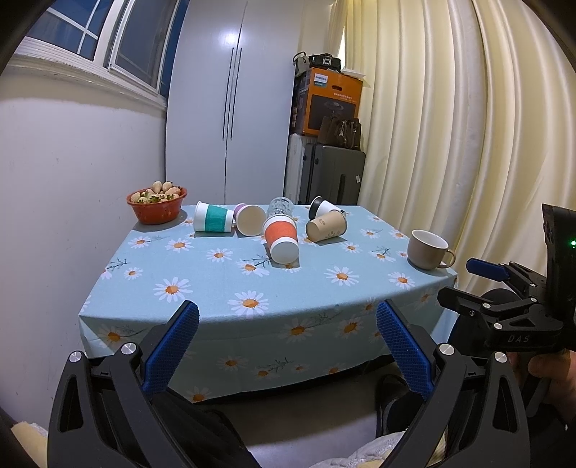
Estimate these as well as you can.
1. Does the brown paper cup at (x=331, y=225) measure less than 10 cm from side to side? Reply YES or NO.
YES.
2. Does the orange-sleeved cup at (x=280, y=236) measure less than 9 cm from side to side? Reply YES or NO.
YES.
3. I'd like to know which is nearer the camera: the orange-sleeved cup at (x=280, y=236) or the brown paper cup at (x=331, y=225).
Looks like the orange-sleeved cup.
